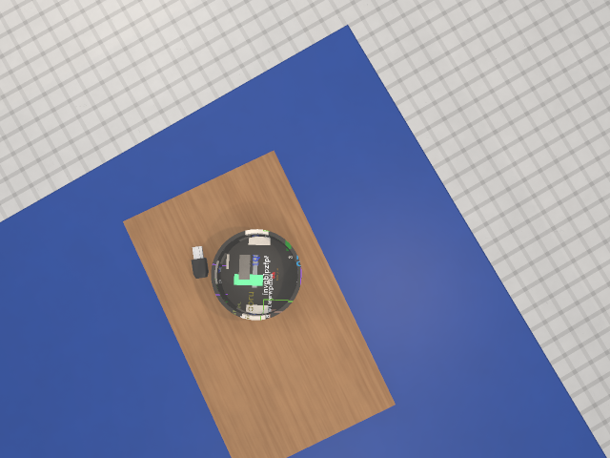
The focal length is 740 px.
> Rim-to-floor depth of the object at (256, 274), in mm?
53
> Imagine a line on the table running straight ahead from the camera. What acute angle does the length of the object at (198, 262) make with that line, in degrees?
8
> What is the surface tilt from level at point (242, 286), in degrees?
0
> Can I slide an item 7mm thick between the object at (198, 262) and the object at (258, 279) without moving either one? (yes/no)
yes
